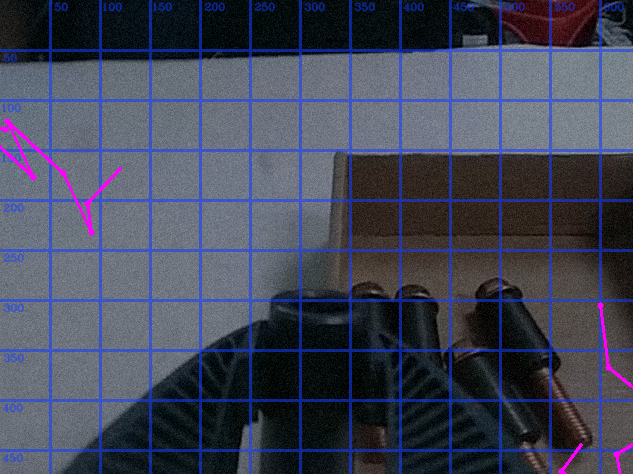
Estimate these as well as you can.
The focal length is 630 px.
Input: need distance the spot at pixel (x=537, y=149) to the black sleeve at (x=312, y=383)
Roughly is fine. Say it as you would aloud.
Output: Twenty-nine centimetres
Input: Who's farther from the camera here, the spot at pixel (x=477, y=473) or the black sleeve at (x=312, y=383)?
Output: The black sleeve at (x=312, y=383)
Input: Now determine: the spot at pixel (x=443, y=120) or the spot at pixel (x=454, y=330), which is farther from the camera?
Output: The spot at pixel (x=443, y=120)
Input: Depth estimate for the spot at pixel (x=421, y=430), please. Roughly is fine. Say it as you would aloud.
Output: Ten centimetres
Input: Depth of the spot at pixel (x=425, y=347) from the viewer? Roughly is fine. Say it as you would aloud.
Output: Twenty-five centimetres
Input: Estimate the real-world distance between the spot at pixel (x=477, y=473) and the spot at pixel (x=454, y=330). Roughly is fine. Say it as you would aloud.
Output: Nineteen centimetres
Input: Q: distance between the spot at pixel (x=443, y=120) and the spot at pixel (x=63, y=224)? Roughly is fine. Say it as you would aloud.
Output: Twenty-three centimetres
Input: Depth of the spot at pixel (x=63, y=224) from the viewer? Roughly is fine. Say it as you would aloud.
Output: Thirty-four centimetres
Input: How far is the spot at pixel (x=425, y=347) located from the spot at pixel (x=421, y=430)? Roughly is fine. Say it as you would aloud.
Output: Fifteen centimetres
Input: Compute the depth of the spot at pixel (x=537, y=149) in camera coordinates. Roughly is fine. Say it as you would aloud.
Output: Thirty-six centimetres
